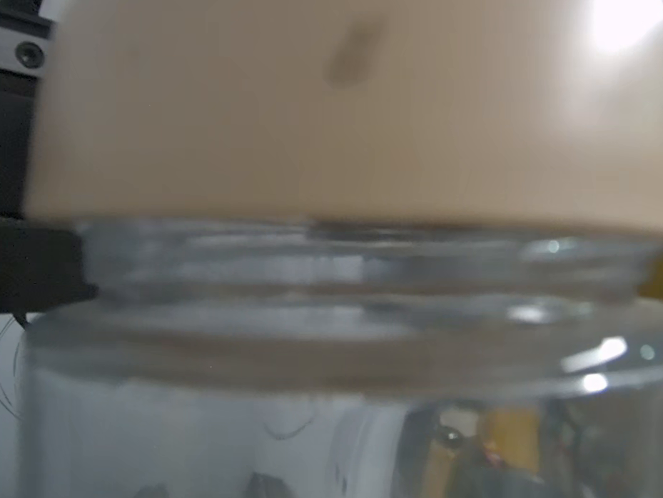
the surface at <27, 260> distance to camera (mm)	113
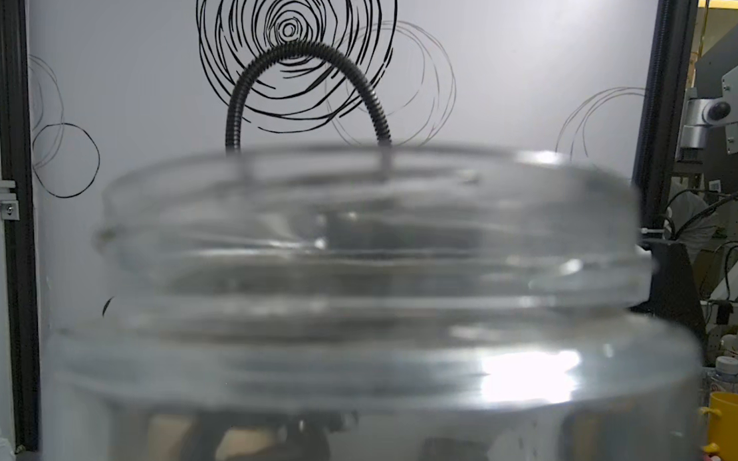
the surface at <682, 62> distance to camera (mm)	658
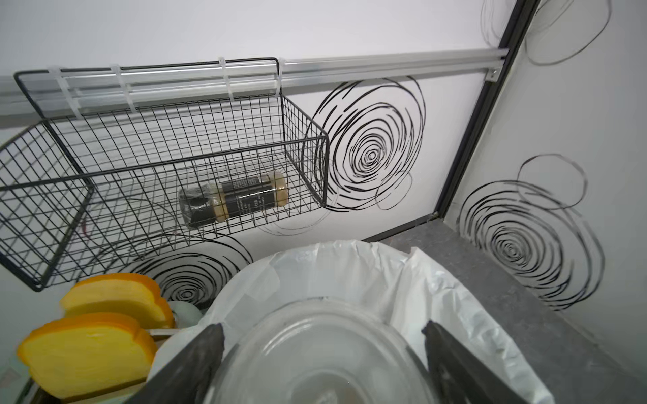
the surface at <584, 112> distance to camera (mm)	423
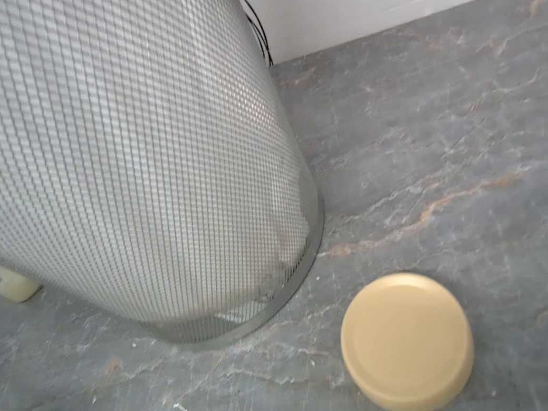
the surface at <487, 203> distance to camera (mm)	261
